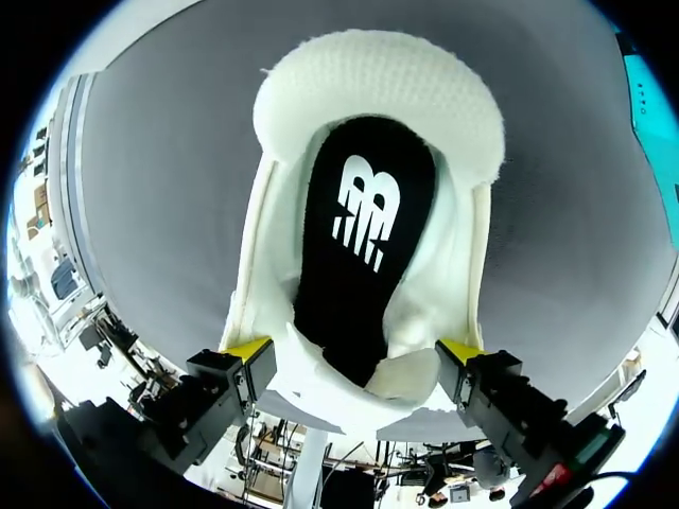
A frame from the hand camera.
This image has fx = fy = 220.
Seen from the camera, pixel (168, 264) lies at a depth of 8.0 in.
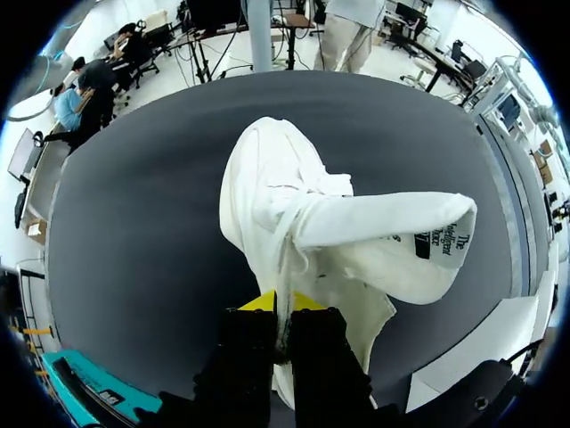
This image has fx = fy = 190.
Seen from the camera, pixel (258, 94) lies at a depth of 12.9 in.
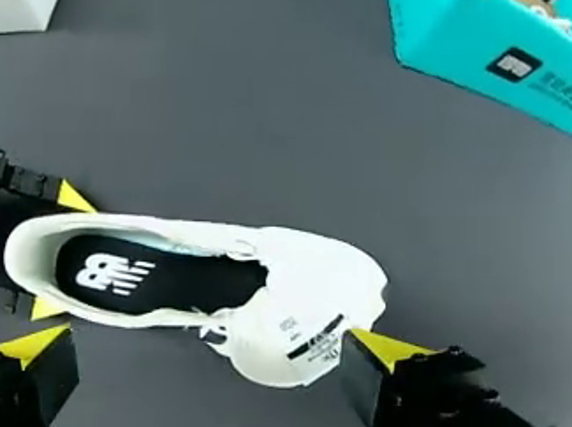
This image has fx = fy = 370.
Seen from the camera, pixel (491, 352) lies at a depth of 14.5 in.
